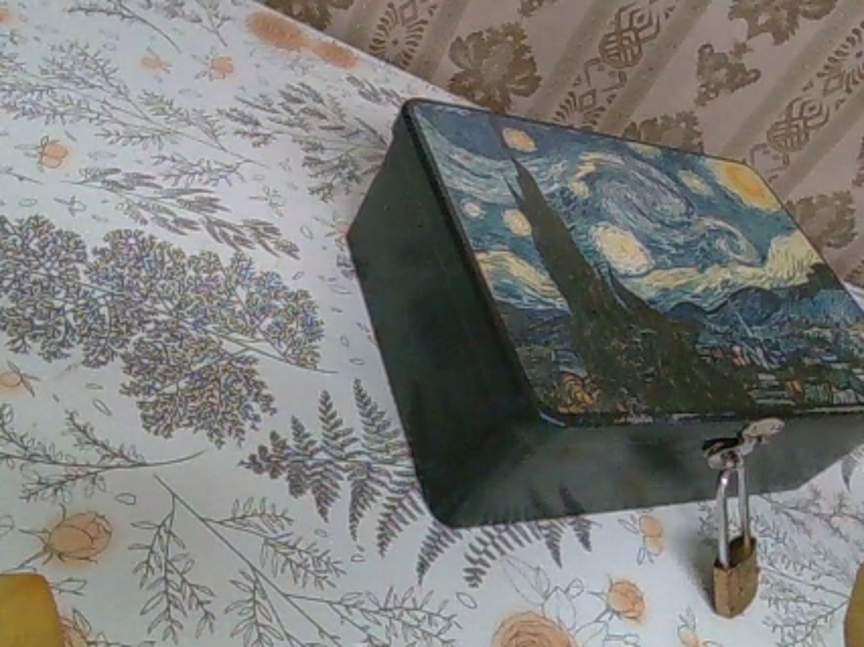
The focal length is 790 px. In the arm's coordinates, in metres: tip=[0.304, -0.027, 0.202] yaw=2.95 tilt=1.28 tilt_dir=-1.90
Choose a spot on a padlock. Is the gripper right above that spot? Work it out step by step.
Padlock: at (735, 570)
Spot straight below the gripper: below the picture
Gap right in the picture ≈ 0.214 m
Gap up in the picture ≈ 0.128 m
Picture right, in the arm's axes = (cos(yaw), sin(yaw)) = (cos(2.95), sin(2.95)) = (-0.982, 0.190)
Picture up, in the arm's axes = (-sin(yaw), cos(yaw)) = (-0.190, -0.982)
Move = gap right × picture right + gap up × picture up = 0.214 × (-0.982, 0.190) + 0.128 × (-0.190, -0.982) = (-0.234, -0.085) m
Target = tip + move = (0.304, -0.027) + (-0.234, -0.085) = (0.070, -0.112) m
Distance to move = √((-0.234)² + (-0.085)²) = 0.249 m
Lined up (within 0.02 m)? 0.249 ≥ 0.02, so no
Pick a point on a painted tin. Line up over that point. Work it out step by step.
Painted tin: at (633, 297)
Spot straight below the gripper: below the picture
Gap right in the picture ≈ 0.132 m
Gap up in the picture ≈ 0.205 m
Picture right, in the arm's axes = (cos(yaw), sin(yaw)) = (cos(2.95), sin(2.95)) = (-0.982, 0.190)
Picture up, in the arm's axes = (-sin(yaw), cos(yaw)) = (-0.190, -0.982)
Move = gap right × picture right + gap up × picture up = 0.132 × (-0.982, 0.190) + 0.205 × (-0.190, -0.982) = (-0.169, -0.176) m
Target = tip + move = (0.304, -0.027) + (-0.169, -0.176) = (0.135, -0.203) m
Distance to move = √((-0.169)² + (-0.176)²) = 0.244 m
Lined up before moving (within 0.02 m)? 0.244 ≥ 0.02, so no
